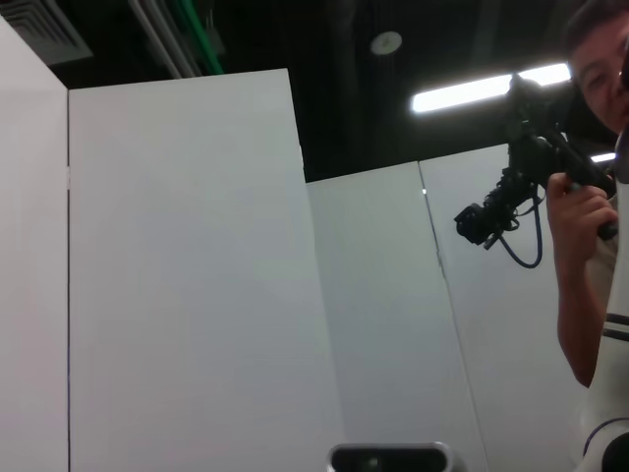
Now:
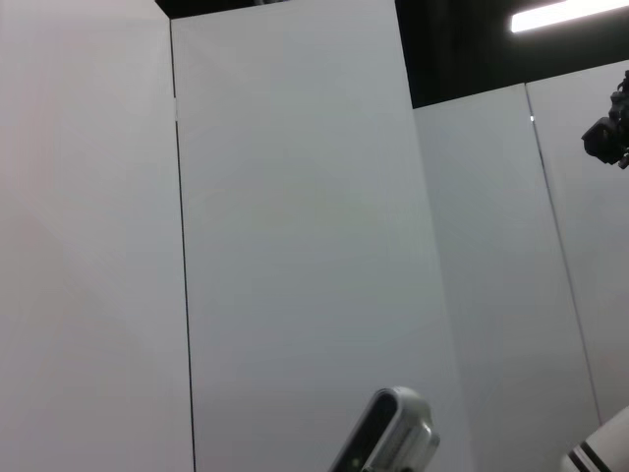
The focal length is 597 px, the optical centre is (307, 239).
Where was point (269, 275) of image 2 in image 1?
[159, 348]
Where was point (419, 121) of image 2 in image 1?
[321, 193]
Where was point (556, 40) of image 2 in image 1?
[455, 120]
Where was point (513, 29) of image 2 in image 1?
[416, 109]
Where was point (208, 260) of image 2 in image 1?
[95, 332]
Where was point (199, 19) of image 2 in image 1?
[98, 90]
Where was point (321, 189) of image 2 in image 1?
[216, 260]
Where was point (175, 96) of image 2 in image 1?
[68, 165]
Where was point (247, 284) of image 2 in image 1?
[135, 358]
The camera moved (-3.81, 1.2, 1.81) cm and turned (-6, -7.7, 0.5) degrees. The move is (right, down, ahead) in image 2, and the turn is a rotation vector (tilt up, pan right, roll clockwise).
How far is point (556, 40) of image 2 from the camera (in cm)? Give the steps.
Same point in image 1: (455, 120)
Lens distortion: small
Without the rotation = (455, 120) rotated by (6, 7.7, -0.5) degrees = (548, 45)
Disparity in x = 548 − 556 = -8 px, too small to triangulate
Estimated depth ≈ 411.1 cm
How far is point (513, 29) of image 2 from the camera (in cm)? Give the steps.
Same point in image 1: (416, 109)
Lens distortion: small
Without the rotation = (416, 109) rotated by (6, 7.7, -0.5) degrees = (505, 34)
Disparity in x = 505 − 513 = -8 px, too small to triangulate
Estimated depth ≈ 385.4 cm
